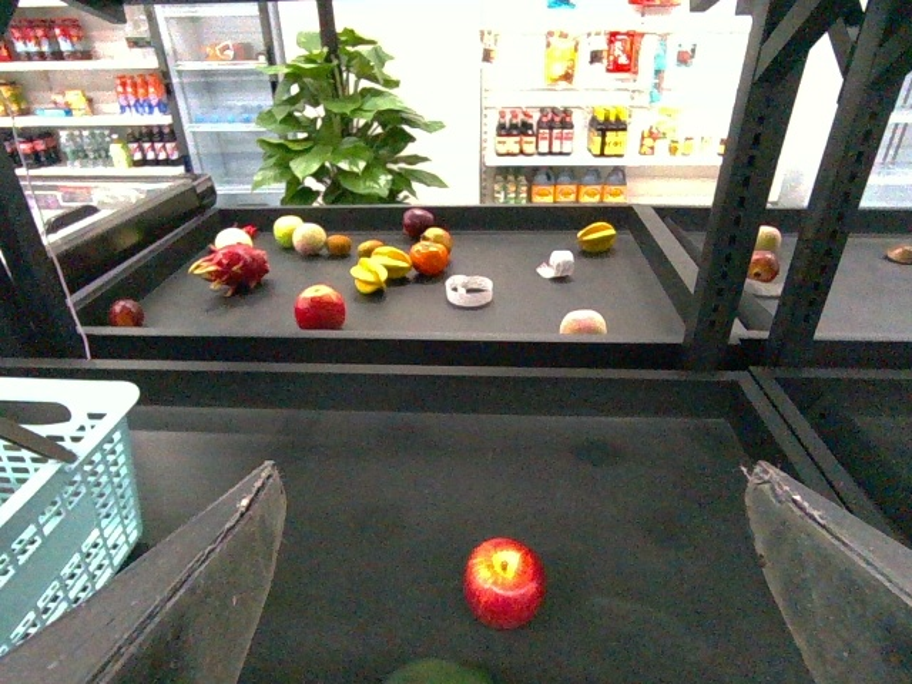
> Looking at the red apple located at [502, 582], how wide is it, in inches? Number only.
3.0
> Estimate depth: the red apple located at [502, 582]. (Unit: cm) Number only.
53.0
